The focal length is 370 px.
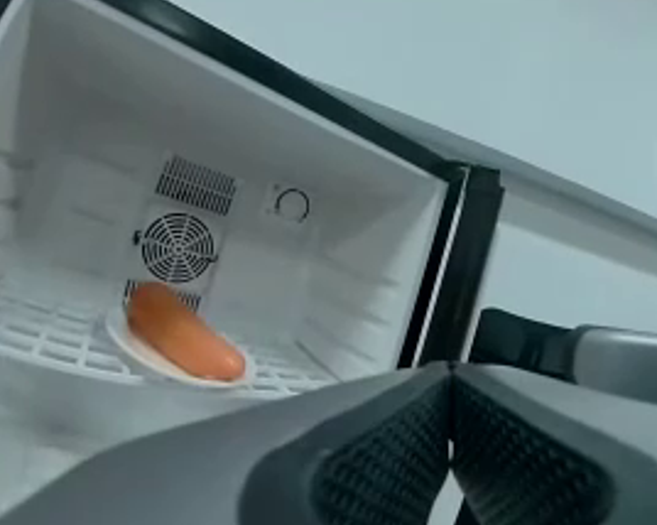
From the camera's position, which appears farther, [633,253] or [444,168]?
[633,253]

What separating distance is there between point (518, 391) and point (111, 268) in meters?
0.445

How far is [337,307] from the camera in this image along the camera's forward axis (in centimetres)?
45.3

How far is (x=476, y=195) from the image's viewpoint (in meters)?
0.328

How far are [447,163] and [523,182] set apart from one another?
80.4 centimetres

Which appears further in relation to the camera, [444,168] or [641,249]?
[641,249]

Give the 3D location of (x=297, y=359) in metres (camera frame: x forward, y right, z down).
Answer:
(0.464, -0.038, 0.116)

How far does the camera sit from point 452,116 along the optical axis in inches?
34.79

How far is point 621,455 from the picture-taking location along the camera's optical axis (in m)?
0.052

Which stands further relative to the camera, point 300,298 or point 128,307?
point 300,298

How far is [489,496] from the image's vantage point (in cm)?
9.3

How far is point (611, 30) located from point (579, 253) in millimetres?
816

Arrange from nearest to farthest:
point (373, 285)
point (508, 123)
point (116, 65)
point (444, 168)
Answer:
point (116, 65), point (444, 168), point (373, 285), point (508, 123)

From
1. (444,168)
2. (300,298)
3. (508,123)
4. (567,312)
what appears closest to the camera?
(444,168)

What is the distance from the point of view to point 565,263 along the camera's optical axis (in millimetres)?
1019

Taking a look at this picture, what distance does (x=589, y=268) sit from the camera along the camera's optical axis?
1022 millimetres

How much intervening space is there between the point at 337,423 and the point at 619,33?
4.894ft

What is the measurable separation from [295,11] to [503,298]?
1.013 meters

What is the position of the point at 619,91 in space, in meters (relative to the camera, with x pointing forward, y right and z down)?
(0.878, 0.943, -0.544)

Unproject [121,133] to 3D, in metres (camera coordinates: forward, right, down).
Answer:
(0.395, -0.237, -0.131)

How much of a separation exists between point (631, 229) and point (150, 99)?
1391 millimetres

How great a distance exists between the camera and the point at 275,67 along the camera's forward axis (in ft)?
0.827

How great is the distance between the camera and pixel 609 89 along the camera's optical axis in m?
0.877
